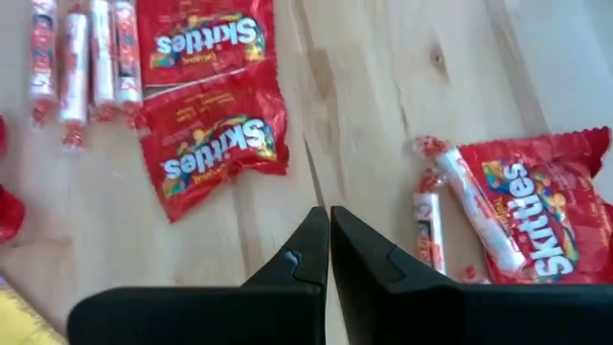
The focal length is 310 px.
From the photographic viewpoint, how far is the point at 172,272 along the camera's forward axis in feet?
0.524

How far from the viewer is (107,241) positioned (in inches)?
6.42

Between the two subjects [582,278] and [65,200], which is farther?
[65,200]

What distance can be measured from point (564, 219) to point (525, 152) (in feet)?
0.120

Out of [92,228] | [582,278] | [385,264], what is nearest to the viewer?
[385,264]

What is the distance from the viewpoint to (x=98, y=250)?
16.2 cm

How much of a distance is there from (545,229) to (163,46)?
8.69 inches

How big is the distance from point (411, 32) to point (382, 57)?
24 mm

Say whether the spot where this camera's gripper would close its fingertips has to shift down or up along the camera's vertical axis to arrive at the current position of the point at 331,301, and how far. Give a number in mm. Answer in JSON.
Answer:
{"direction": "down", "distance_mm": 46}

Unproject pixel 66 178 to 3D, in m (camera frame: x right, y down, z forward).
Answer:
(-0.131, 0.004, 0.169)

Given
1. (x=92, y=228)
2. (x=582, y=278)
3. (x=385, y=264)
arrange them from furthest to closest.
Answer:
(x=92, y=228) > (x=582, y=278) > (x=385, y=264)

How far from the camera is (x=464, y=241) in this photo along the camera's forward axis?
0.160 m

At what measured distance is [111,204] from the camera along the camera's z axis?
6.54 inches

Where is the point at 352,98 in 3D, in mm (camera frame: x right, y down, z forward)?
(26, -41, 174)

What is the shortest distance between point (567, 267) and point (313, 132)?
13.8 cm

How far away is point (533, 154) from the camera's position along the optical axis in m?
0.159

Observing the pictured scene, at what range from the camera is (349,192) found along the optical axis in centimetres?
16.5

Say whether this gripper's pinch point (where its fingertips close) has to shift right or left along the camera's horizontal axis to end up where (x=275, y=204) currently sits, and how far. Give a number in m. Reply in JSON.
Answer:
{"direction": "left", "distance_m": 0.026}

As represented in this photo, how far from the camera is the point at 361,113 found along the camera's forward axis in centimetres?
17.2

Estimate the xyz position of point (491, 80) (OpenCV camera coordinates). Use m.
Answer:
(0.105, -0.051, 0.174)

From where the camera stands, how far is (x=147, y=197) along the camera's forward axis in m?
0.166

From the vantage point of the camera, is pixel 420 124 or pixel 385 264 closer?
pixel 385 264

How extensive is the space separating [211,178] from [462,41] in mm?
159

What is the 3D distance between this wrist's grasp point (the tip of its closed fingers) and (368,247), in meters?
0.034

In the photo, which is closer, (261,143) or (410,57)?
(261,143)

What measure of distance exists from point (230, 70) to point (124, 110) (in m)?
0.062

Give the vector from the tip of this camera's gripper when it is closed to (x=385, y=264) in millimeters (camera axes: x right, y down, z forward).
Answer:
(7, 2, -42)
